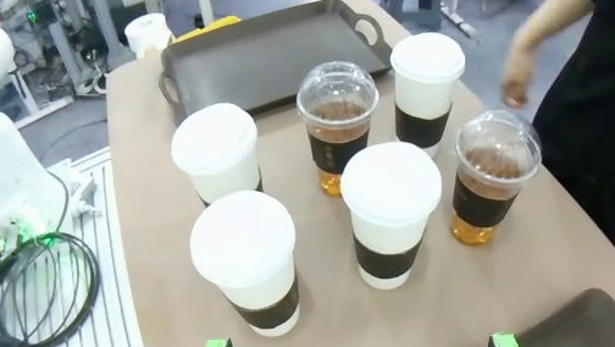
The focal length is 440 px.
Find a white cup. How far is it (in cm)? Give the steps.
Pixel: (391, 213)
Endpoints: (350, 215), (430, 215)
Apparent size = 430 - 350 = 80 px
Physical size ≈ 7.0 cm
Depth = focal length · physical size / apparent size = 440 · 7.0 / 80 = 38.5 cm
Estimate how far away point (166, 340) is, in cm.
46.2
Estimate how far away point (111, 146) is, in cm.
64.3
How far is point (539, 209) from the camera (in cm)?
57.7
